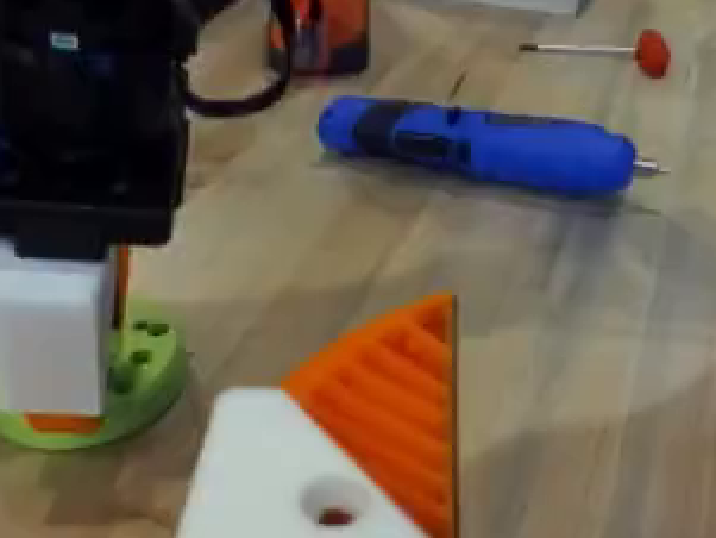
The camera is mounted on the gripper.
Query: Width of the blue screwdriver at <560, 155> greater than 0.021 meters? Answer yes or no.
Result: yes
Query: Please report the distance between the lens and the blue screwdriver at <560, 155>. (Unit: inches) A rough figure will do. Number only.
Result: 21
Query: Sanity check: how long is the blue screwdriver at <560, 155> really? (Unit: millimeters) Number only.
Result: 235
